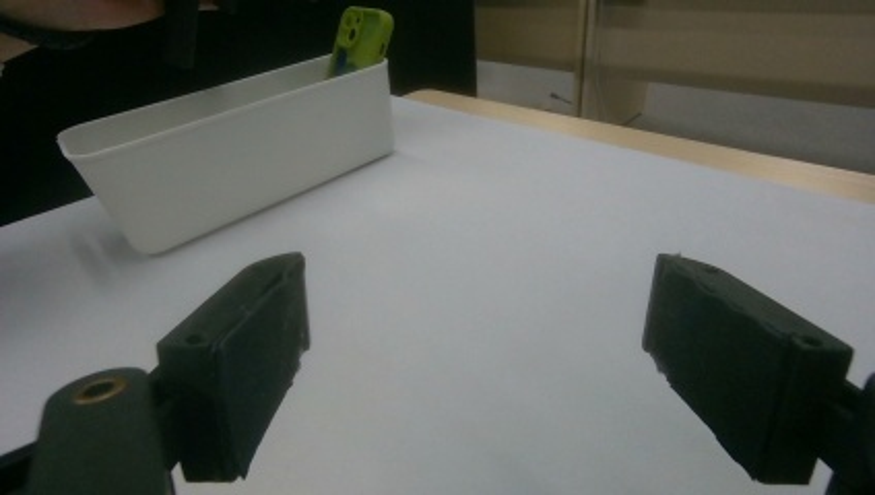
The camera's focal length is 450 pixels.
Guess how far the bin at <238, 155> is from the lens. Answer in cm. 37.1cm
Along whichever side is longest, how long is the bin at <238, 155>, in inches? 10.1in
